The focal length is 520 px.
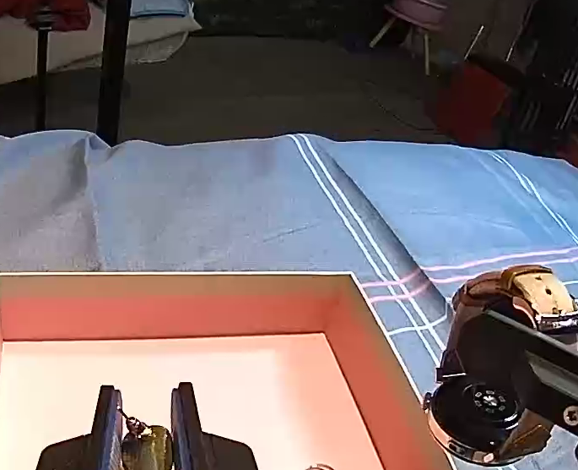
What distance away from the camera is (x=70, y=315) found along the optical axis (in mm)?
246

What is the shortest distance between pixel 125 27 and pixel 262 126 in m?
0.962

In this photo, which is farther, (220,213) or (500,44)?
(500,44)

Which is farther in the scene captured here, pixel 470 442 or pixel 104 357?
pixel 104 357

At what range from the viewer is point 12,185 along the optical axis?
330mm

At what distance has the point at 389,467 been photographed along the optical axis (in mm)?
249

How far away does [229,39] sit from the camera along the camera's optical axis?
7.851ft

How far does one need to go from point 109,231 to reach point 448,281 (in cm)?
25.5

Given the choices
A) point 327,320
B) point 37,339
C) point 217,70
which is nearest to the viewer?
point 37,339

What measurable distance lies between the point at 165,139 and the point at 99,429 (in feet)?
4.706

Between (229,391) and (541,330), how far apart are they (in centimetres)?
18.0

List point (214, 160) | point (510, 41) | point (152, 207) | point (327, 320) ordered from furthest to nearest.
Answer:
point (510, 41), point (214, 160), point (152, 207), point (327, 320)

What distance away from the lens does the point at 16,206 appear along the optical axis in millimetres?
318

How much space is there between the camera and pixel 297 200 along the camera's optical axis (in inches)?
16.62

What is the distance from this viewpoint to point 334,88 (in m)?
2.184

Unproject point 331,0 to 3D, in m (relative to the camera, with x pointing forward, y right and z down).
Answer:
(2.643, 0.291, -1.265)

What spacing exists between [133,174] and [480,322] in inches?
12.36

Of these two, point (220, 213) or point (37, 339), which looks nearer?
point (37, 339)

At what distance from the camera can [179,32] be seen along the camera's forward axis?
1321mm

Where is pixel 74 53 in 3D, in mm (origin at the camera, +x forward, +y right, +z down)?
(1138, -501, -455)

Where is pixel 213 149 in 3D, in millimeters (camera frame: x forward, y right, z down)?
(464, -67, -78)

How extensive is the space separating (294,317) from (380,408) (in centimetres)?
7.6

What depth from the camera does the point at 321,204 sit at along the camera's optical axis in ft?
1.410
